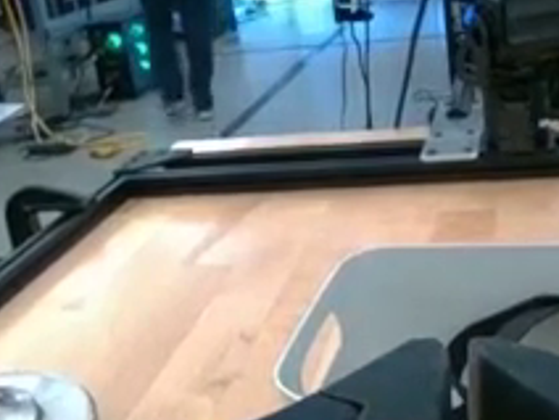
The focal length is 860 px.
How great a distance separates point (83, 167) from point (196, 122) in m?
0.505

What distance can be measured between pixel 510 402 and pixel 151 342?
48.4 centimetres

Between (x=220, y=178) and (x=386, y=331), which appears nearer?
(x=386, y=331)

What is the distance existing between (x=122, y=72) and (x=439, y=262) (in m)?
4.111

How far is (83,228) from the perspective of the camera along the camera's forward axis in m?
0.752

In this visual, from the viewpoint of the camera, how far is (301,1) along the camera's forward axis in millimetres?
4452

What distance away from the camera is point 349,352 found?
409mm

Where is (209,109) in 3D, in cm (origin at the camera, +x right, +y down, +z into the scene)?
(-29.7, -44.1, 382.2)

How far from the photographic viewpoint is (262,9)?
4.594 meters

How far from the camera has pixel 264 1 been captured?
4.564 metres

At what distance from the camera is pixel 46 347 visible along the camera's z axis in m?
0.569

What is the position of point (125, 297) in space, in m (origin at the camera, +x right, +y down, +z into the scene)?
(-0.108, 0.062, 0.620)

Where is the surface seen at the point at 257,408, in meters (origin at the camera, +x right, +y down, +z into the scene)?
(-0.011, 0.106, 0.461)

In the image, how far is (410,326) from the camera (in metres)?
0.428

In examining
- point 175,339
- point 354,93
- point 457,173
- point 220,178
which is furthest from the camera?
point 354,93

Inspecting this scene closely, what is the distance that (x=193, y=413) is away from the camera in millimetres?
469

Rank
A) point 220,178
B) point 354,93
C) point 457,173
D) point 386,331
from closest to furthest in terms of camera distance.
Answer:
point 386,331, point 457,173, point 220,178, point 354,93

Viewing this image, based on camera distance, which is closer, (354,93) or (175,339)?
(175,339)

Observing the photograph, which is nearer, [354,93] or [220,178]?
[220,178]

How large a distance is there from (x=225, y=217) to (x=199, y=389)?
0.266 meters

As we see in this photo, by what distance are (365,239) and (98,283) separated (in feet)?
0.661

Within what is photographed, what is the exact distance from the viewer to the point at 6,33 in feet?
14.625

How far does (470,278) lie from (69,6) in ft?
14.073
